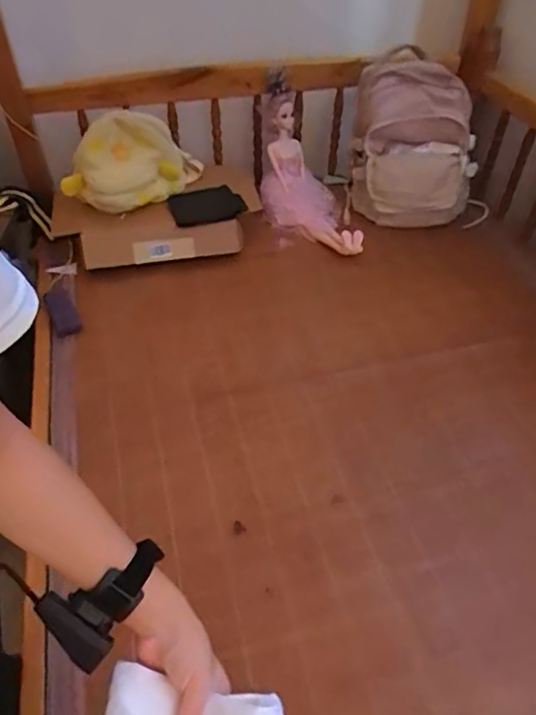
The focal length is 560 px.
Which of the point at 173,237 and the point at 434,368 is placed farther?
the point at 173,237

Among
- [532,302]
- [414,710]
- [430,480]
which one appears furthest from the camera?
[532,302]

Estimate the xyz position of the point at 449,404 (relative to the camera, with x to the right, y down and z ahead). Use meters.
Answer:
(0.342, 0.089, 1.061)

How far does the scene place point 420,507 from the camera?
0.954 metres

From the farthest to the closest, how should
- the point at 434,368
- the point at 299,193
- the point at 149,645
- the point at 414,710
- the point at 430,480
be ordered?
the point at 299,193 → the point at 434,368 → the point at 430,480 → the point at 414,710 → the point at 149,645

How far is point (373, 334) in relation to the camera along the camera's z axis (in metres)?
1.192

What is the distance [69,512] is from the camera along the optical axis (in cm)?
42.5

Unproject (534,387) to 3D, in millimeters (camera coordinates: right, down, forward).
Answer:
(518, 59, 1090)

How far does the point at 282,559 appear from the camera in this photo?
0.852m

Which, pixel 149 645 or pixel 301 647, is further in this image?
pixel 301 647

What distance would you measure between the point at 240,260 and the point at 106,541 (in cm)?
98.7

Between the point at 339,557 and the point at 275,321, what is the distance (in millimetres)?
571

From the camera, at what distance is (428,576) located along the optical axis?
0.837 m

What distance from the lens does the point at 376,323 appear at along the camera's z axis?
4.014 ft

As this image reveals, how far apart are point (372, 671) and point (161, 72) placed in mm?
1442

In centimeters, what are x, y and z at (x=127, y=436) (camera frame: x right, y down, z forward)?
(-25.2, 14.2, 101.1)

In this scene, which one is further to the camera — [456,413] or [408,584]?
[456,413]

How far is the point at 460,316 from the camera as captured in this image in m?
1.211

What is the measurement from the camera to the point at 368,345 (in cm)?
116.5

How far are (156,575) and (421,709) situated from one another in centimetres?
47.0

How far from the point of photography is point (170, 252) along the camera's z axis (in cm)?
129.9

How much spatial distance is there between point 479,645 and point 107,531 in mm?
591

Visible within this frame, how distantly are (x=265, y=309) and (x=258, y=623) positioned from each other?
0.702 m
